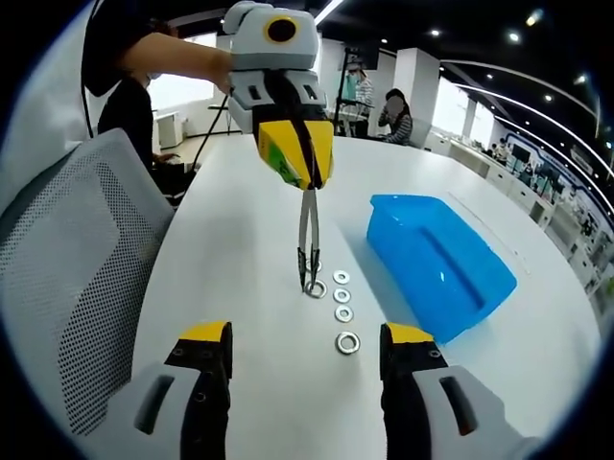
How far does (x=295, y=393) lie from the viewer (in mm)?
103

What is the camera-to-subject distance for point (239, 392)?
0.319ft

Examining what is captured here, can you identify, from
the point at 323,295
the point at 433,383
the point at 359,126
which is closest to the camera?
the point at 433,383

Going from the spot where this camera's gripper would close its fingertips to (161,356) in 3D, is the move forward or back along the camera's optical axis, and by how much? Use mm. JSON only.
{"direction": "back", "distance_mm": 24}

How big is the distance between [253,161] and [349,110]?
6.742 feet

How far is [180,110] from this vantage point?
305.8cm

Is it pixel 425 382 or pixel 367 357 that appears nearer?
pixel 425 382

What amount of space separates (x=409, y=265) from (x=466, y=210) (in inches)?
13.39

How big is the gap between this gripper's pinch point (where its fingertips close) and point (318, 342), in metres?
0.021

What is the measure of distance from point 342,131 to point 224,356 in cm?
243.5

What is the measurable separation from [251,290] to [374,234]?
0.143 metres

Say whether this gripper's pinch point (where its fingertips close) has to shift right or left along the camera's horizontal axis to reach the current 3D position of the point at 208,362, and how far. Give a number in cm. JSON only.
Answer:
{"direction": "left", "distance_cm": 6.2}

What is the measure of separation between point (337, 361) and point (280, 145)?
0.485 ft

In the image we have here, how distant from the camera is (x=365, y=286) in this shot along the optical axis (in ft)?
0.597

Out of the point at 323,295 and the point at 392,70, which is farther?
the point at 392,70

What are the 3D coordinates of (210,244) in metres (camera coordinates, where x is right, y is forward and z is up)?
(-0.106, 0.202, -0.011)

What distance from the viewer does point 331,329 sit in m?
0.145

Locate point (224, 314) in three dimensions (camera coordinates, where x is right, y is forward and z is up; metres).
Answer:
(-0.066, 0.143, -0.064)

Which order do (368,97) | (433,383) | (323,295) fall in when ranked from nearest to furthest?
1. (433,383)
2. (323,295)
3. (368,97)

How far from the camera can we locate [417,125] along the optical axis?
1.755 m

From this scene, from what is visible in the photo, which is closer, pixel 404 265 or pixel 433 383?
pixel 433 383

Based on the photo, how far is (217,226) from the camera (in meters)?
0.228

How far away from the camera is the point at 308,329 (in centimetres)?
14.4

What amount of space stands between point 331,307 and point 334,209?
156mm

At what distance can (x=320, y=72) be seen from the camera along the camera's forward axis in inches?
127.26

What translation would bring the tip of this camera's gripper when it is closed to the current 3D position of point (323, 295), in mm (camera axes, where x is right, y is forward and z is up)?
(9, 44, 9)

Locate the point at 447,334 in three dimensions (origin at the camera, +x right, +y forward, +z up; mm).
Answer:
(109, 116, -78)
